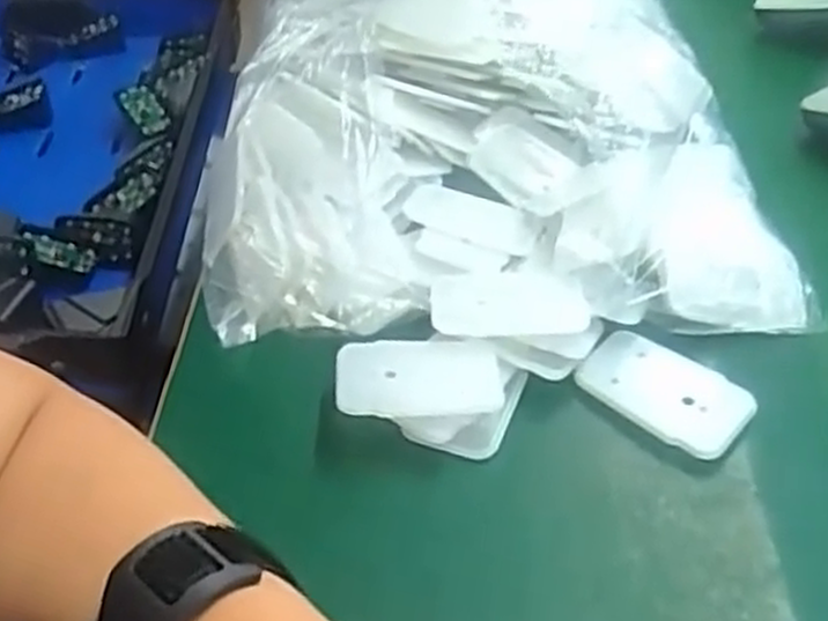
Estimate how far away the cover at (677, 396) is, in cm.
40.2
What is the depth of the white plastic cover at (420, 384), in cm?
38.9
